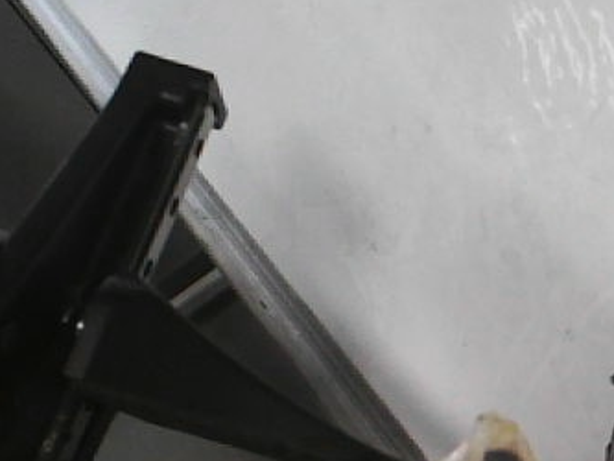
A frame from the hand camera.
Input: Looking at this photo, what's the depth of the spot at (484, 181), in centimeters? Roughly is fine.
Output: 26
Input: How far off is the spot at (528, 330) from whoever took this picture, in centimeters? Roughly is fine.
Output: 25
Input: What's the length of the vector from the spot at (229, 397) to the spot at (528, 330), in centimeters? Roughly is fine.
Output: 11
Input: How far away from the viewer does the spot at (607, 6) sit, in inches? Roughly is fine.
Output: 9
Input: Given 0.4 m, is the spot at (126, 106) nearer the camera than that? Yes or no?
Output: Yes.
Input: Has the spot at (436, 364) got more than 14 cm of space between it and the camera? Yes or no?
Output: Yes.
